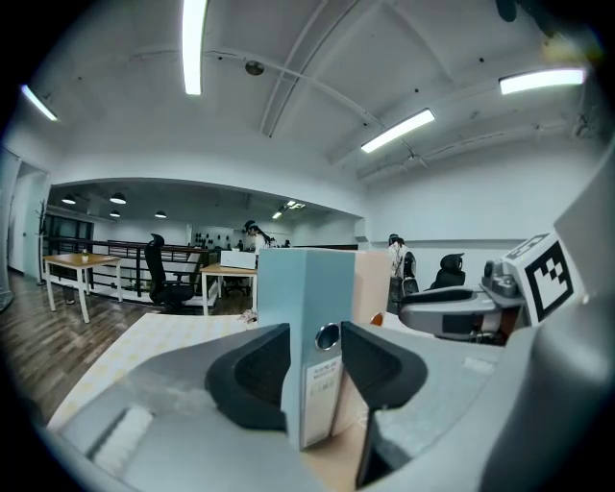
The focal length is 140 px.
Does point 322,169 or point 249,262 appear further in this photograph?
point 322,169

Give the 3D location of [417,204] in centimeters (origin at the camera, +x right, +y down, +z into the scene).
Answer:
(212.1, -94.1, 249.6)

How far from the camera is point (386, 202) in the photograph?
313.7 centimetres

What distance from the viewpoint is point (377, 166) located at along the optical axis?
2943 mm

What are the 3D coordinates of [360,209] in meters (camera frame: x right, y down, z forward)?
(1.229, -1.062, 3.529)

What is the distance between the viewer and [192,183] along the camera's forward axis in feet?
6.406

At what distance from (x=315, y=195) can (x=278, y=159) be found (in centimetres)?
106.5

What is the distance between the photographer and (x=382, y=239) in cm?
322.1

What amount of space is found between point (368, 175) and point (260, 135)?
8.385 ft

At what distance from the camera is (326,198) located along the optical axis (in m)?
3.071

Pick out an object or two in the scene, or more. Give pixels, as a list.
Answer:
- blue binder [307,289]

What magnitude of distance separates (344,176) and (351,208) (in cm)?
81.2

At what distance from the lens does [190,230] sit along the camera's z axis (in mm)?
4541

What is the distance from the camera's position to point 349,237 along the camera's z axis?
4.221 meters

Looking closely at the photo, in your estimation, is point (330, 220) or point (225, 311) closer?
point (225, 311)

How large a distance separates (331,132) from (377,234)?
8.188 ft

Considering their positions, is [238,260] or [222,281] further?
[222,281]

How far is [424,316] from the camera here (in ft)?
0.398
